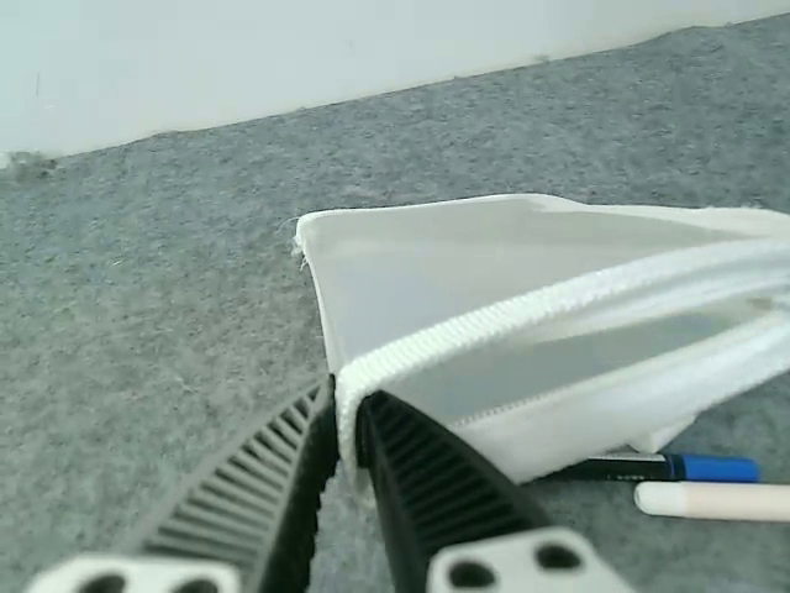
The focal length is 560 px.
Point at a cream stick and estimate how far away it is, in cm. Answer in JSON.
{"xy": [710, 498], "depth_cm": 17.9}
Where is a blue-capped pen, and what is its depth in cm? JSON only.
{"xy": [656, 467], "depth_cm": 18.8}
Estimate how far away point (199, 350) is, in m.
0.250
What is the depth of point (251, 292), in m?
0.267
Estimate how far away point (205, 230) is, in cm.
29.9
